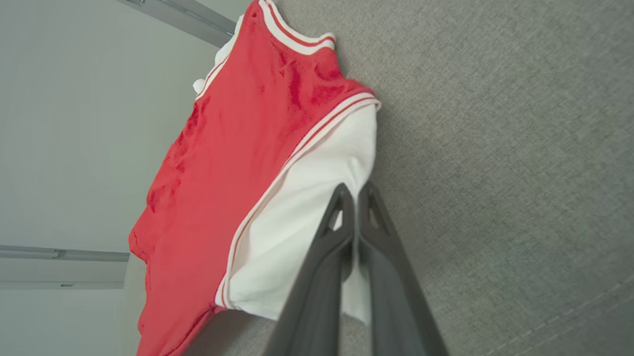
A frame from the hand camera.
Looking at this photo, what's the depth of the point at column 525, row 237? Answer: Maybe 11.9 centimetres.
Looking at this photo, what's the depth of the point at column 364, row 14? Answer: Maybe 20.5 centimetres.
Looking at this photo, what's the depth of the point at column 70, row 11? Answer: Maybe 62.4 centimetres.
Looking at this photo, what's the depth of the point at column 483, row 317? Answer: Maybe 13.1 centimetres.
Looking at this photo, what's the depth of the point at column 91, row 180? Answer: Maybe 97.3 centimetres.
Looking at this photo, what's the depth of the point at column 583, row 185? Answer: Maybe 10.5 centimetres.
